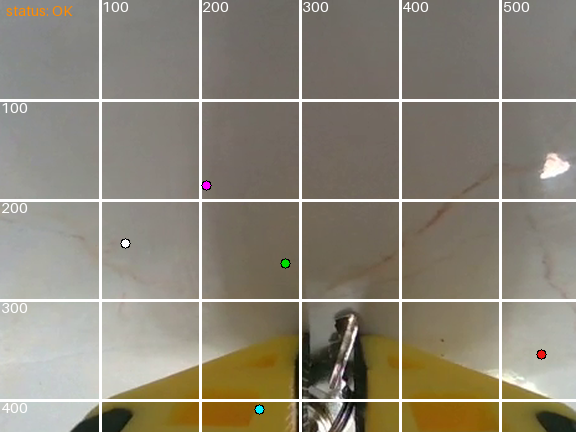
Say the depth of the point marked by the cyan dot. 6.8 cm
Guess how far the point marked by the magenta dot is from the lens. 8.0 cm
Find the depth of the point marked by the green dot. 8.6 cm
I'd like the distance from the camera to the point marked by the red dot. 8.7 cm
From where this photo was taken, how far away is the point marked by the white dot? 9.0 cm
